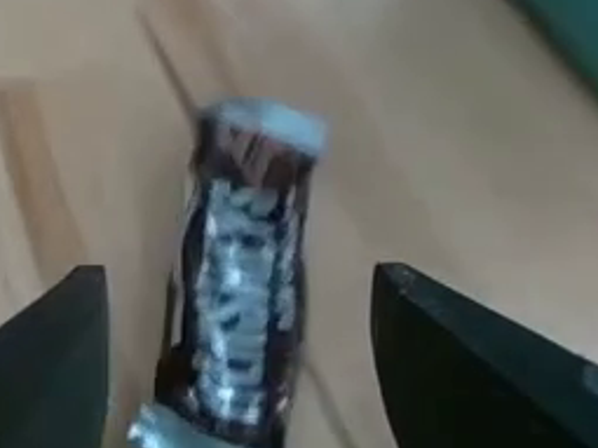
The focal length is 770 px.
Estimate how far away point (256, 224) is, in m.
0.146
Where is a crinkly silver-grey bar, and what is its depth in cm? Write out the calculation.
Location: (240, 310)
Endpoints: (170, 303), (303, 317)
Apparent size = √((303 − 170)² + (317 − 303)²) = 134 px
Physical size ≈ 2.4 cm
Depth = focal length × physical size / apparent size = 770 × 2.4 / 134 = 13.8 cm
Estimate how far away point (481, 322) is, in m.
0.089
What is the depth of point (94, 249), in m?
0.158
